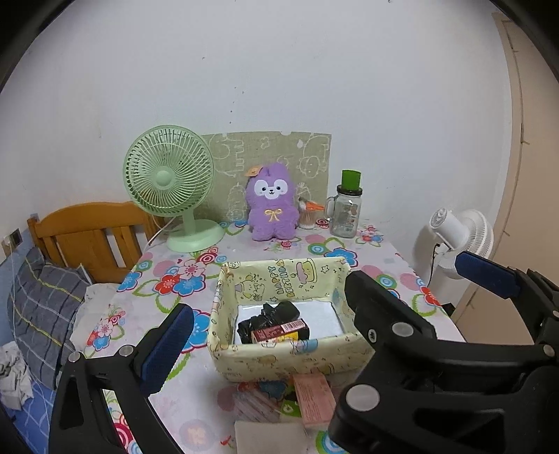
The estimated depth of the purple plush toy at (269, 203) from the camera is 549 mm.
In this image, the depth of the small carton at (280, 329) is roughly 260 mm.
For the yellow fabric basket at (280, 361) versus the green fan at (171, 182), the deeper object is the green fan.
The vector from the yellow fabric basket at (280, 361) to the flowered tabletop at (195, 387) has a length of 135 mm.
The small carton at (280, 329) lies at a distance from the green fan at (171, 182) of about 352 mm.
Out of the spot at (392, 100) and the flowered tabletop at (195, 387), closest to the camera is the flowered tabletop at (195, 387).
Looking at the spot at (125, 253) and the spot at (272, 112), the camera sits closer to the spot at (272, 112).
The spot at (152, 131) has a depth from the camera of 335 mm.
